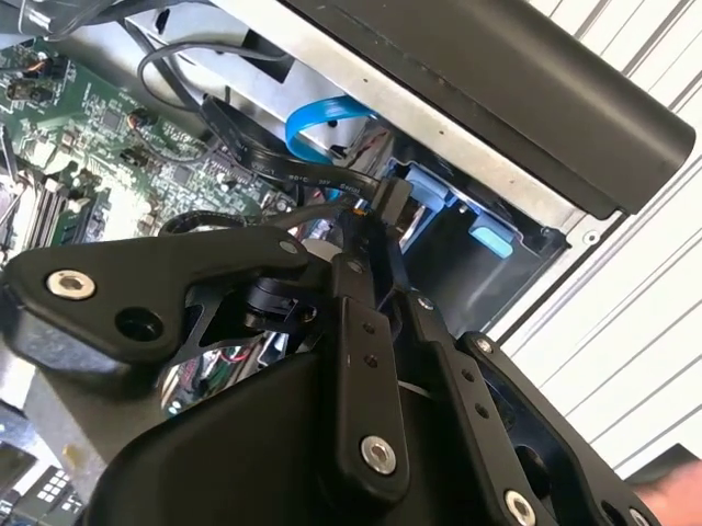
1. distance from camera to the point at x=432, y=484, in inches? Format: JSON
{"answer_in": 2.9}
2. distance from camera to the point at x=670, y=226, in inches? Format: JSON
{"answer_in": 11.8}
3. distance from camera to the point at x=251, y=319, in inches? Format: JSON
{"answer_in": 4.2}
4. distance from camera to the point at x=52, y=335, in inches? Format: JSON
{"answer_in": 2.5}
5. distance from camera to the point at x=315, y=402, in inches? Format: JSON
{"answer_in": 3.1}
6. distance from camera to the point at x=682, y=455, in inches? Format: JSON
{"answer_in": 20.8}
